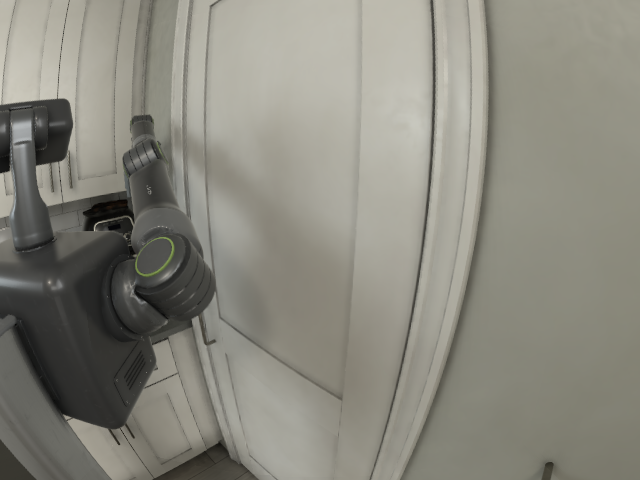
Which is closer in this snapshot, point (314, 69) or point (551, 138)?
point (551, 138)

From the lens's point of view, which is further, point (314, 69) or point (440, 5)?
point (314, 69)

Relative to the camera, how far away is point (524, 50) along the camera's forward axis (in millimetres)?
237

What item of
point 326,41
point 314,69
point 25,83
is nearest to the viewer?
point 326,41

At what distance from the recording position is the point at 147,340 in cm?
43.5

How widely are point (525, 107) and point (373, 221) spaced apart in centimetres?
26.1

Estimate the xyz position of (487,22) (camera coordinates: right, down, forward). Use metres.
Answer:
(0.198, -0.257, 0.253)

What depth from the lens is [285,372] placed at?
692 mm

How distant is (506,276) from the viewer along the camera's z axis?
0.32 m

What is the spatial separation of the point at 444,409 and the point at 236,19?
2.907 ft

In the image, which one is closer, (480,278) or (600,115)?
(600,115)

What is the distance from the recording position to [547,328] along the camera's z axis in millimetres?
288

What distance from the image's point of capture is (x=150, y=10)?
84.9 centimetres

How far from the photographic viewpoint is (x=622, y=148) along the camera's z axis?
19.2 centimetres

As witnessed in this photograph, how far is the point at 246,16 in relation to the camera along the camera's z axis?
52.3cm

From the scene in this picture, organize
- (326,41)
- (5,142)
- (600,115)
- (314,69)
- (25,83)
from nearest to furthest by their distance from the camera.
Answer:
(600,115) → (5,142) → (326,41) → (314,69) → (25,83)

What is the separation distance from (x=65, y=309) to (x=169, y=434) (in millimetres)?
1175

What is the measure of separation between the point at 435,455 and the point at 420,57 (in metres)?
0.65

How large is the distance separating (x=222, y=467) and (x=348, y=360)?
1313mm

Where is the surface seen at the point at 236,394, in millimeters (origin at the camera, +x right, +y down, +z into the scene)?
(-305, 565, 978)

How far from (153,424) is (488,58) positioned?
1501 mm

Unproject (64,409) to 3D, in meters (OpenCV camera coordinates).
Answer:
(-0.387, 0.257, 0.289)

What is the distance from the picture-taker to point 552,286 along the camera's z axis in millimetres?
279
